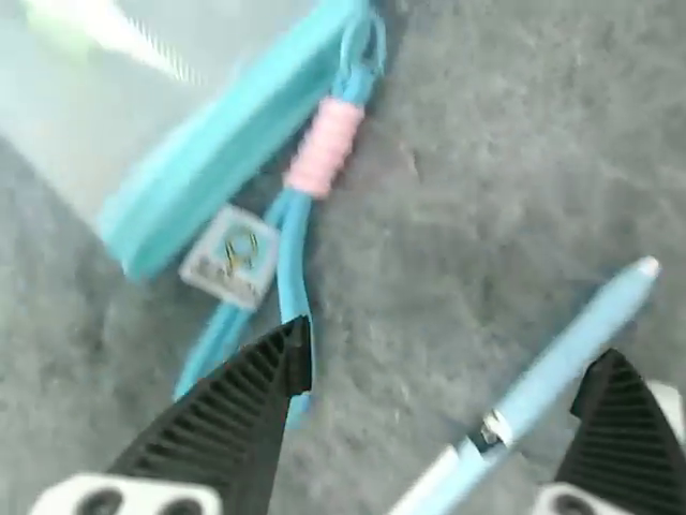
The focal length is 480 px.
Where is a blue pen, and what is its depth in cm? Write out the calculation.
Pixel: (557, 365)
Endpoints: (515, 380), (546, 410)
Size in pixels = sqrt((546 - 515)^2 + (410 - 380)^2) = 43 px
Physical size ≈ 1.5 cm
Distance from the camera = focal length * physical size / size in pixels = 480 * 1.5 / 43 = 16.7 cm
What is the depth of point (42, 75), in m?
0.19
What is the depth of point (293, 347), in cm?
11.7
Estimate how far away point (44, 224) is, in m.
0.19
